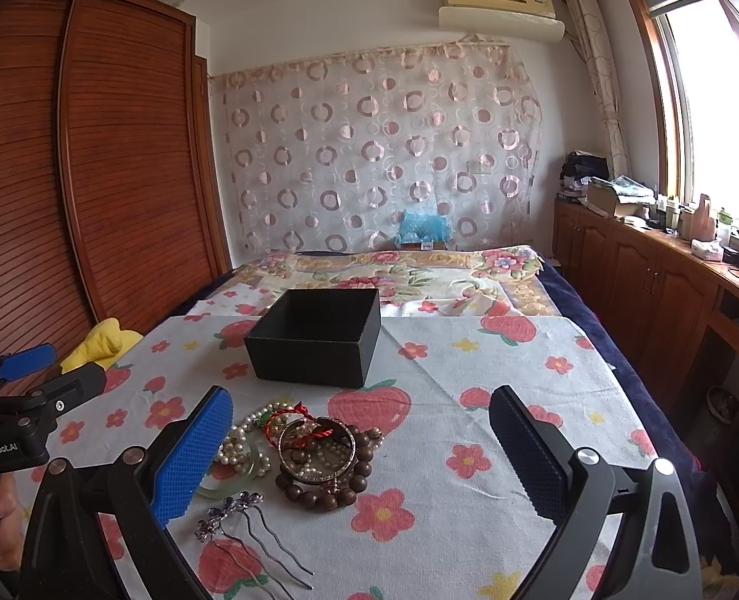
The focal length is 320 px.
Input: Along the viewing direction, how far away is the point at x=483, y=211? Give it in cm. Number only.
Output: 201.0
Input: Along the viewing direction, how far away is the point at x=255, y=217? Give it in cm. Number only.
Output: 222.9
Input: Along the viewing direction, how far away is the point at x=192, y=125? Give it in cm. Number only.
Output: 111.0
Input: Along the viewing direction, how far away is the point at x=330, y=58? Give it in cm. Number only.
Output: 168.8
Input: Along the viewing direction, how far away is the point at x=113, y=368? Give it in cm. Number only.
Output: 35.9
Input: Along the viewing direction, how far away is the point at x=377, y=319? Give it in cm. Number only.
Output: 38.7
